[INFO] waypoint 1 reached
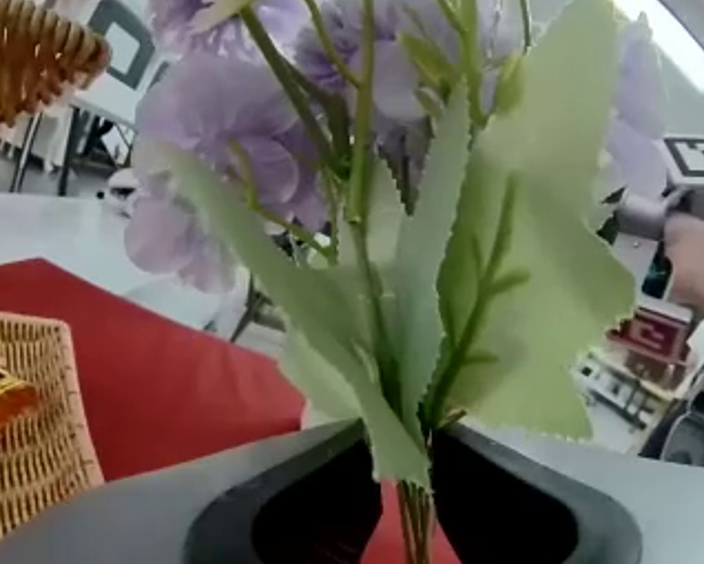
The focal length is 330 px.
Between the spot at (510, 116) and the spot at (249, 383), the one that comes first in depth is the spot at (510, 116).
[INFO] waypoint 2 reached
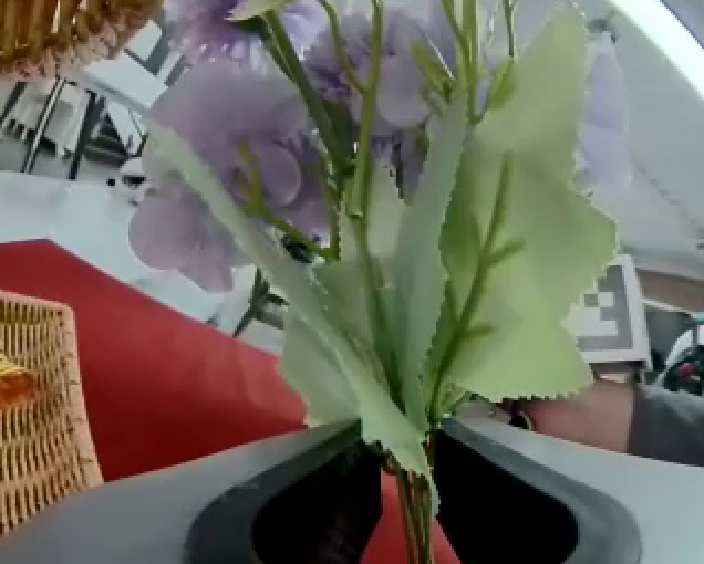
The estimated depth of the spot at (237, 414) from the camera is 30 cm.
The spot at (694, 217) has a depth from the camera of 275 cm.
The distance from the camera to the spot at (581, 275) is 8 cm.
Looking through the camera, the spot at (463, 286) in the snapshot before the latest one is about 9 cm away.
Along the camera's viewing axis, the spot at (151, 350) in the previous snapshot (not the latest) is 35 cm out.
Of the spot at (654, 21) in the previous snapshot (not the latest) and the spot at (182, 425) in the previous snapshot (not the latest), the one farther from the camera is the spot at (654, 21) in the previous snapshot (not the latest).
